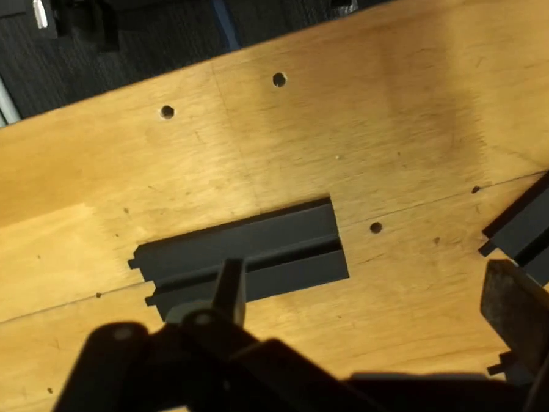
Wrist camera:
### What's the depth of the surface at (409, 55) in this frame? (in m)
0.300m.

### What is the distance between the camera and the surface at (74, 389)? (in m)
0.089m.

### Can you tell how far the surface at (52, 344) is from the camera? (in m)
0.392m.

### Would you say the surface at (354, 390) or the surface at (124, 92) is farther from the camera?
The surface at (124, 92).

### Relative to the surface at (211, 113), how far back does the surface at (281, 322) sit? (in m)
0.064m.

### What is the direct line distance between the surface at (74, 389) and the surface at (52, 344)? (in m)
0.350m.

